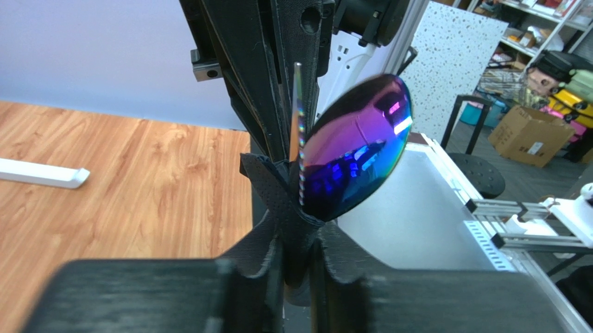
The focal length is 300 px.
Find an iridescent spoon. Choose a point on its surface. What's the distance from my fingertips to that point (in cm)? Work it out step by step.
Where the fingertips would meet: at (299, 207), depth ~ 14.9 cm
Iridescent spoon: at (353, 149), depth ~ 8.6 cm
Forward = object depth - fingertip depth = 8.6 - 14.9 = -6.3 cm
Right of the fingertips ~ 1.6 cm
Down from the fingertips ~ -2.5 cm
Distance = sqrt(forward**2 + right**2 + down**2) = sqrt((-6.3)**2 + 1.6**2 + (-2.5)**2) = 7.0 cm
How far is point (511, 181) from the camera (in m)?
2.643
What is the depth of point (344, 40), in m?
0.431
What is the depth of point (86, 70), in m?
0.662
